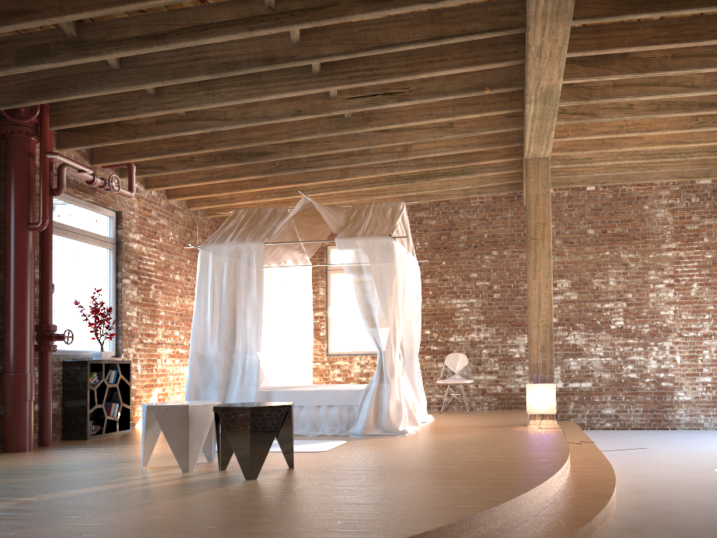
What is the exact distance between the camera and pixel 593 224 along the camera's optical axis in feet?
34.1

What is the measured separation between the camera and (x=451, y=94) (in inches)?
269

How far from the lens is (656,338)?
32.6ft

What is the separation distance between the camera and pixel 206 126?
24.2 ft

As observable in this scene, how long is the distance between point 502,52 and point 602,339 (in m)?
5.49

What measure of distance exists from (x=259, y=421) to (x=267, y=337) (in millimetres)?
4977

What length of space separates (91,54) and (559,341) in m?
7.38

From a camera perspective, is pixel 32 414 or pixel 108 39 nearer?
pixel 108 39

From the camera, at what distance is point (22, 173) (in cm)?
678

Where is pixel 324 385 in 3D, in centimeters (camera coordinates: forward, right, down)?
(819, -40, 140)

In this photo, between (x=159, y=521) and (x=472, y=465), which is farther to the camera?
(x=472, y=465)

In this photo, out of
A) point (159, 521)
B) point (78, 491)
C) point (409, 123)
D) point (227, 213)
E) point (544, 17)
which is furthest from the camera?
point (227, 213)

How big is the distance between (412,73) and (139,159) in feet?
11.7

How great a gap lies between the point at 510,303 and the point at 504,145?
2943mm

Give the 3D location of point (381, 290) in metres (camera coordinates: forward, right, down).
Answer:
(7.40, 0.25, 0.23)

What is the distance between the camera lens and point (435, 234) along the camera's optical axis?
10.9m

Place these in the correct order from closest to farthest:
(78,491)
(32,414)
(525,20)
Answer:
(78,491) < (525,20) < (32,414)

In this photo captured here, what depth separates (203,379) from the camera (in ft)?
25.2

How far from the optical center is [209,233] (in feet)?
36.9

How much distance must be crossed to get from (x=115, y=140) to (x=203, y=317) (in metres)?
2.06

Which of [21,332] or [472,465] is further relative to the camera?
[21,332]

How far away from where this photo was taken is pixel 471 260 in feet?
35.2

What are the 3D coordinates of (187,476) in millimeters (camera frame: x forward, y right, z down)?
(4761, -1184, 1442)
